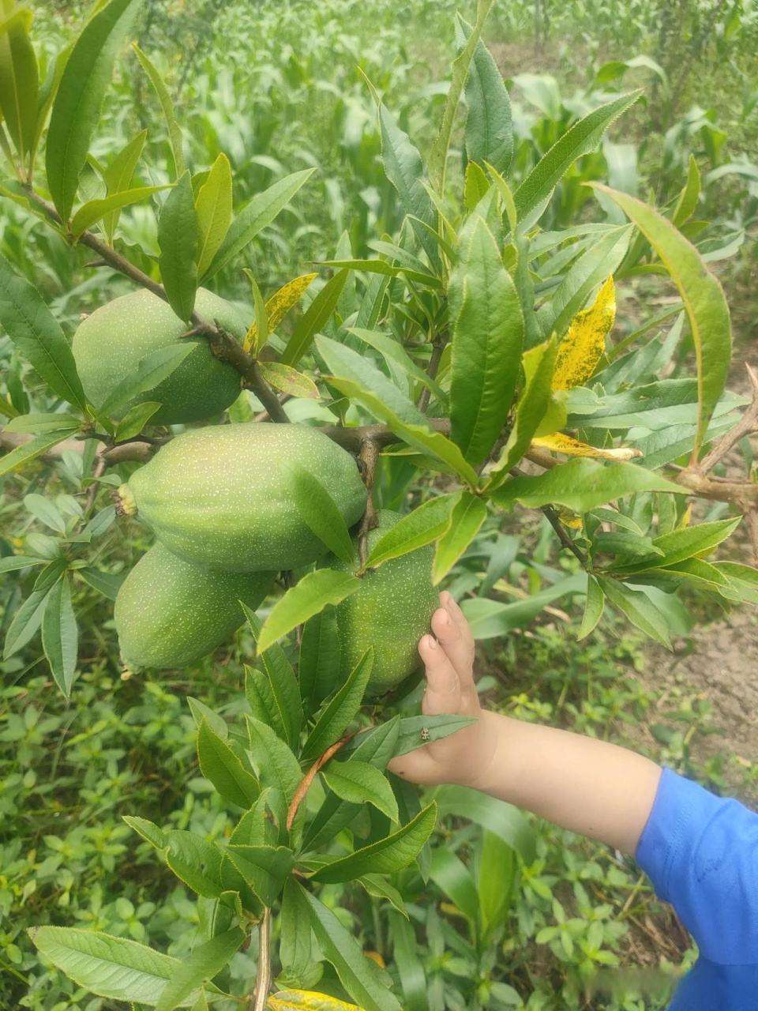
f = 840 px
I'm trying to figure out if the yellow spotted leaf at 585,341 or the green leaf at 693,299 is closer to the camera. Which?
the green leaf
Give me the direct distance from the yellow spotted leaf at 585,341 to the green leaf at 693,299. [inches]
~2.8 in
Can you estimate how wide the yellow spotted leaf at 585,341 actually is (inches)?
~0.9 in
